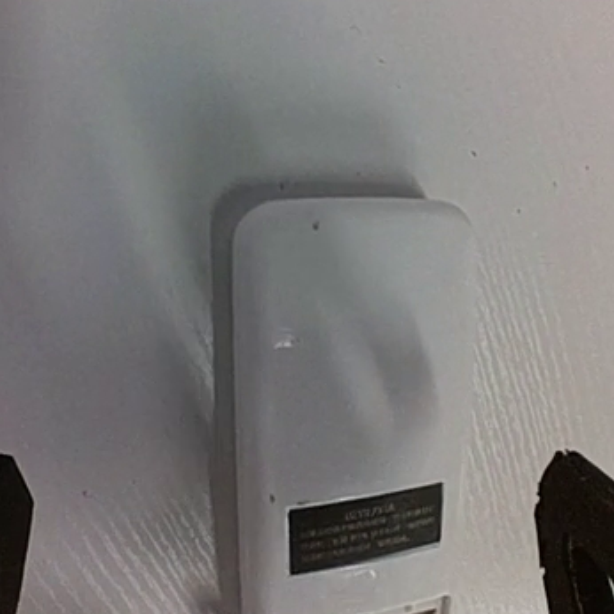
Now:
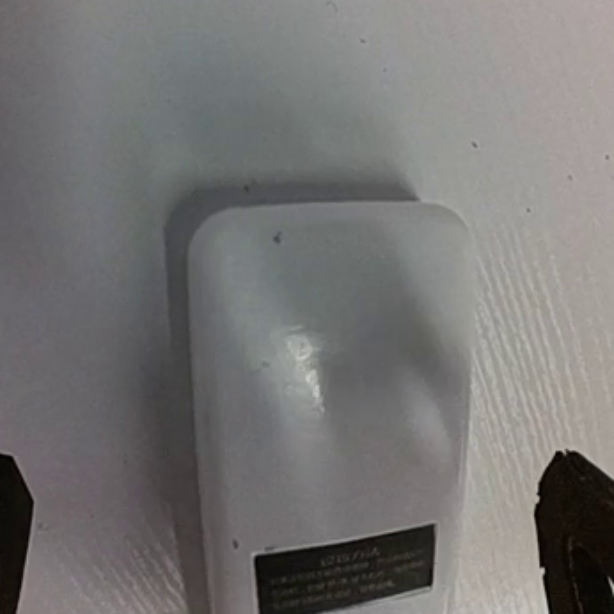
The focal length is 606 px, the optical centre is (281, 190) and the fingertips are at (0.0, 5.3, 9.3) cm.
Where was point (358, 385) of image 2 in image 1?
[379, 357]
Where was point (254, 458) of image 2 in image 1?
[290, 420]
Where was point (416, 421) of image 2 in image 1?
[426, 389]
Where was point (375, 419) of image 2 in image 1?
[393, 387]
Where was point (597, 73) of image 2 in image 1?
[580, 93]
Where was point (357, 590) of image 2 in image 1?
[375, 544]
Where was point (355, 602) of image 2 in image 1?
[374, 556]
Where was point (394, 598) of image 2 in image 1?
[407, 553]
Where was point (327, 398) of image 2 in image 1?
[353, 367]
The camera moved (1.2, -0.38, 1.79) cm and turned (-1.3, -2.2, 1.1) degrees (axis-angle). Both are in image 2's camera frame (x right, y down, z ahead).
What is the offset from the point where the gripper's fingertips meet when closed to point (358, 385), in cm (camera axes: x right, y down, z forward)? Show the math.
Same point in image 1: (379, 357)
Lens distortion: small
Corrected for the turn = (379, 357) rotated by (1.3, 2.2, -1.1) degrees = (405, 341)
Disparity in x = 405 - 358 = 47 px
Pixels from centre = 405 - 281 = 124 px
Depth = (focal length × move right - pixels from centre × move ahead) / disparity = (606 × 1.2 - 124 × 1.79) / 47 = (727.2 - 221.96) / 47 = 505.24 / 47 = 10.7 cm
Right of the camera ≈ 1.4 cm
Down from the camera ≈ 3.6 cm
From the fingertips = (right, down, depth) - fingertips = (1.4, 3.6, 10.7) - (0.0, 5.3, 9.3) = (1.4, -1.7, 1.4) cm
Between the fingers? no
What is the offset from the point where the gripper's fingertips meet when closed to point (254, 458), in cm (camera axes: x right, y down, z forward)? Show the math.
Same point in image 1: (290, 420)
Lens distortion: large, but it has little effect on this depth
Corrected for the turn = (290, 420) rotated by (1.3, 2.2, -1.1) degrees = (317, 404)
Disparity in x = 317 - 254 = 63 px
Pixels from centre = 317 - 281 = 36 px
Depth = (focal length × move right - pixels from centre × move ahead) / disparity = (606 × 1.2 - 36 × 1.79) / 63 = (727.2 - 64.44) / 63 = 662.76 / 63 = 10.5 cm
Right of the camera ≈ -0.5 cm
Down from the camera ≈ 5.0 cm
From the fingertips = (right, down, depth) - fingertips = (-0.5, 5.0, 10.5) - (0.0, 5.3, 9.3) = (-0.5, -0.3, 1.2) cm
Between the fingers? maybe
